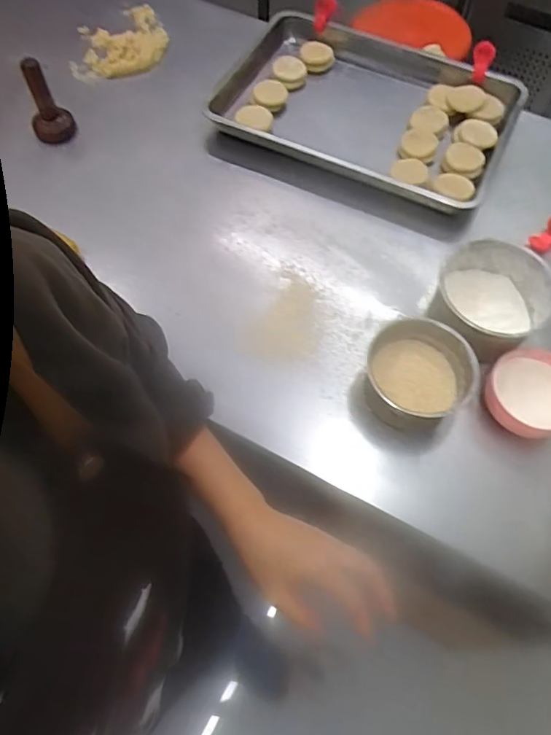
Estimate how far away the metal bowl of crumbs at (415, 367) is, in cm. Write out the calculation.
Opposite edges: (365, 373), (479, 373)
Physical size ≈ 14.3 cm
Apparent size = 479 - 365 = 114 px
Focal length ≈ 540 px
Depth = focal length × physical size / apparent size = 540 × 14.3 / 114 = 67.7 cm
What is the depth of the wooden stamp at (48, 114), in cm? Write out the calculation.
Opposite edges: (20, 61), (70, 140)
Physical size ≈ 15.0 cm
Apparent size = √((70 - 20)² + (140 - 61)²) = 93 px
Depth = focal length × physical size / apparent size = 540 × 15.0 / 93 = 87.1 cm
